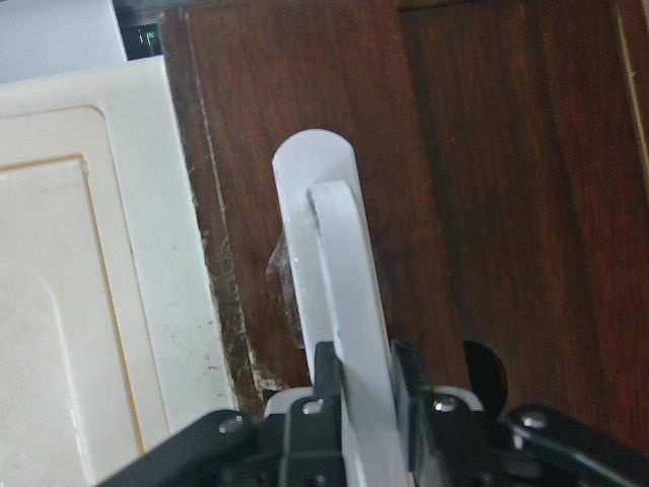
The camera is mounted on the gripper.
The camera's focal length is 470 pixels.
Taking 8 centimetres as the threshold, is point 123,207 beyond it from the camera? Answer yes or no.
Yes.
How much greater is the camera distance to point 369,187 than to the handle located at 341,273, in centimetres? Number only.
4.9
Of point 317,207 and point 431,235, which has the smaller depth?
point 317,207
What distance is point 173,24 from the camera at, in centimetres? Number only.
18.5
